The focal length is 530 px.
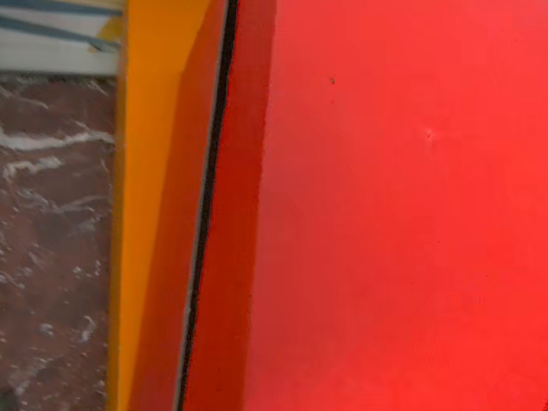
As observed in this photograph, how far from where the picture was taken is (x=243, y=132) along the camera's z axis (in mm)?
166

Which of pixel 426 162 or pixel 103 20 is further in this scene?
pixel 103 20

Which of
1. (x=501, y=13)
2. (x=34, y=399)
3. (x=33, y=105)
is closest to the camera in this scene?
(x=501, y=13)

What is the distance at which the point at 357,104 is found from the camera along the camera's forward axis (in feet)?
0.550

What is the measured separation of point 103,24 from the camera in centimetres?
41.0

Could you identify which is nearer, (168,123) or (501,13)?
(501,13)

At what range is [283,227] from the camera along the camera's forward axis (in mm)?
146

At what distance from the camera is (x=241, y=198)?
0.513 ft

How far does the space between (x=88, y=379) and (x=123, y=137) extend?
6.22 inches

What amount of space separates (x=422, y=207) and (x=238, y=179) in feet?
0.191

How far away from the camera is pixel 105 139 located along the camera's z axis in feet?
1.347

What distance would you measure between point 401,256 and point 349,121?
0.041m

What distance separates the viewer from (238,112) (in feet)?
0.577

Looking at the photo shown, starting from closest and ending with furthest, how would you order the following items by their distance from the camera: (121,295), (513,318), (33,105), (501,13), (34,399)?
(513,318) < (501,13) < (121,295) < (34,399) < (33,105)

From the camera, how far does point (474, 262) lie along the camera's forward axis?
172 millimetres

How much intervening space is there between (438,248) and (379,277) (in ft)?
0.081

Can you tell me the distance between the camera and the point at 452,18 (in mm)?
196

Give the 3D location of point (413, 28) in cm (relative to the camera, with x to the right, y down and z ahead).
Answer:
(5.2, -6.1, 18.7)

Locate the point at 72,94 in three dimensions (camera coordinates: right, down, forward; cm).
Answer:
(-15.8, -8.3, 41.0)

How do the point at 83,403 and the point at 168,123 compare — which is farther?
the point at 83,403

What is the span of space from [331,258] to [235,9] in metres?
0.106

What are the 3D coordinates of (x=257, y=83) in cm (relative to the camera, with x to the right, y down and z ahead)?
(-0.5, -3.7, 16.4)

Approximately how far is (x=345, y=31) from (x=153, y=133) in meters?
0.159
